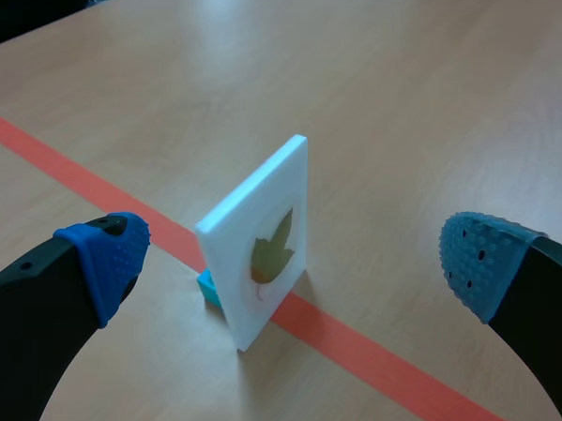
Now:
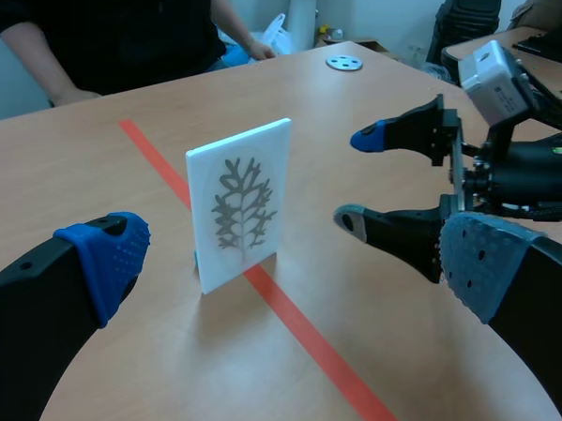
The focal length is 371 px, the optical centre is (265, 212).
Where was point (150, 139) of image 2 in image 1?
[17, 122]
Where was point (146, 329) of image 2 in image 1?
out of view
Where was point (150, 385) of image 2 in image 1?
out of view
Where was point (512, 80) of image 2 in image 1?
out of view
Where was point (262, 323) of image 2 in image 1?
[325, 395]
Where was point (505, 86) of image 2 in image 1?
out of view
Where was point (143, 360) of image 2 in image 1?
out of view
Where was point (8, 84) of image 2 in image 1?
out of view
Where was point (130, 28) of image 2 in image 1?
out of view
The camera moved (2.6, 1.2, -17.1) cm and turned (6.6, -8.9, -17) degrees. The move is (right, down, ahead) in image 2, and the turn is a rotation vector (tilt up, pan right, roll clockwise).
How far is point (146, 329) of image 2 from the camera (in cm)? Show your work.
Same point in image 1: out of view, so can't triangulate
Depth ≈ 31.4 cm
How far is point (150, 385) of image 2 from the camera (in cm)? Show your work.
Same point in image 1: out of view, so can't triangulate
Depth ≈ 28.0 cm
